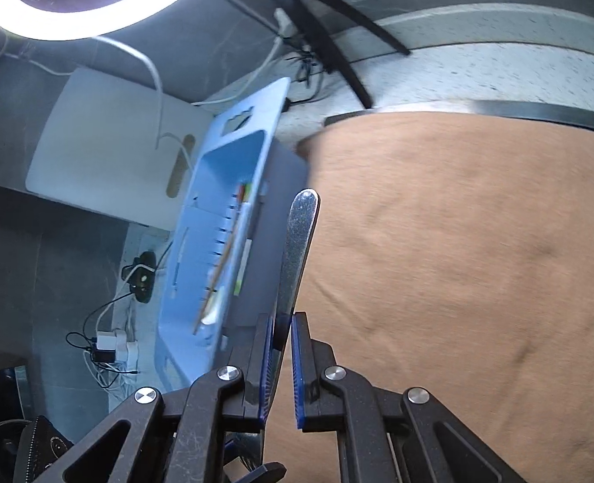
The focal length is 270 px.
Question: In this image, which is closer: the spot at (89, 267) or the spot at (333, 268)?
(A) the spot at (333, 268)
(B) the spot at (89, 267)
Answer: (A) the spot at (333, 268)

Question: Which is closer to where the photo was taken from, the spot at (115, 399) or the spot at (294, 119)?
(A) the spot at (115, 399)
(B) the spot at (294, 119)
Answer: (B) the spot at (294, 119)

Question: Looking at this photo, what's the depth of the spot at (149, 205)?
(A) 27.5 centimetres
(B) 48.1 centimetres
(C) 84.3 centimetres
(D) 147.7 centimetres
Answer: (B) 48.1 centimetres

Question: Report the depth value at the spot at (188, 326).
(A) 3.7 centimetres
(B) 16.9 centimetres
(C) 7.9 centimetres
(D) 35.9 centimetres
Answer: (D) 35.9 centimetres

